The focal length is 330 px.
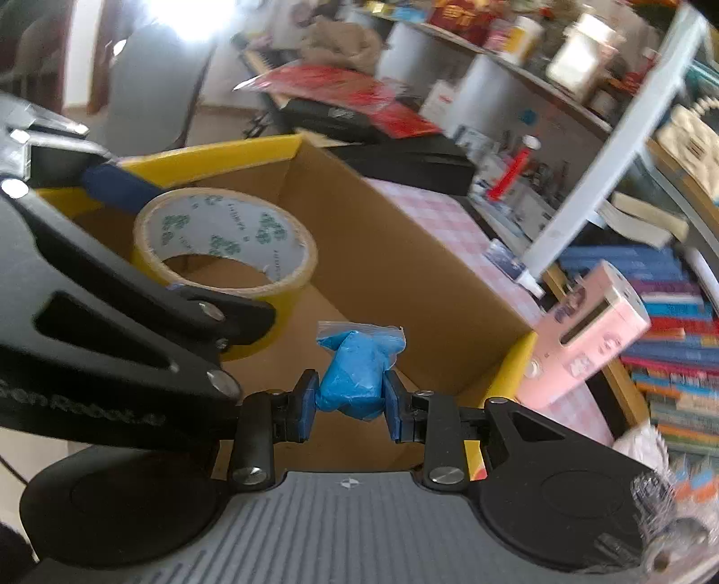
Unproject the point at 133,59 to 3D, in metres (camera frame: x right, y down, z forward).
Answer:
(-0.738, -0.820, 0.744)

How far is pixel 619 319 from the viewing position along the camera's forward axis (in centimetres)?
22.0

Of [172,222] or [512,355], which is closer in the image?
[172,222]

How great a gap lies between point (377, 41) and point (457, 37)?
33.2cm

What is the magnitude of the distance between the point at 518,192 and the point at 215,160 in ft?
2.178

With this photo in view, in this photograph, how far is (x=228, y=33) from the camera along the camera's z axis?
162.5cm

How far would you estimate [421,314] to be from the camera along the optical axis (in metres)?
0.247

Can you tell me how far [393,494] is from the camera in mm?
52

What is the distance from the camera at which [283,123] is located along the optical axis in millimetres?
530

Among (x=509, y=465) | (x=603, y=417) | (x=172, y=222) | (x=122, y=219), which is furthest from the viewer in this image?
(x=603, y=417)

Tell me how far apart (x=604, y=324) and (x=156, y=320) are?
1.026 feet

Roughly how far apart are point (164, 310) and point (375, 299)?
21.2cm

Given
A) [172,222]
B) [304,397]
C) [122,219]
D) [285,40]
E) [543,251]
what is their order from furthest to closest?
1. [285,40]
2. [543,251]
3. [122,219]
4. [172,222]
5. [304,397]

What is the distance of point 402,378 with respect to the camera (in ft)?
0.916

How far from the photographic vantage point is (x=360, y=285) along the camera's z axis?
27.4 centimetres

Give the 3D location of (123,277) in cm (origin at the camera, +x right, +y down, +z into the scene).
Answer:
(-4.8, -0.5, 6.1)

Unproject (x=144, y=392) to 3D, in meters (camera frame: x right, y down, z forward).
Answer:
(-0.034, 0.015, 0.046)

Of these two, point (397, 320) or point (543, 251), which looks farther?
point (543, 251)

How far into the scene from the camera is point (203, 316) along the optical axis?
0.078 meters

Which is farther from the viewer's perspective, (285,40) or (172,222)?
(285,40)

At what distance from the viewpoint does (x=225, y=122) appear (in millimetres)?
2045

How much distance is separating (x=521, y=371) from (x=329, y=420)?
13.6 centimetres

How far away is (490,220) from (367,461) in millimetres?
556
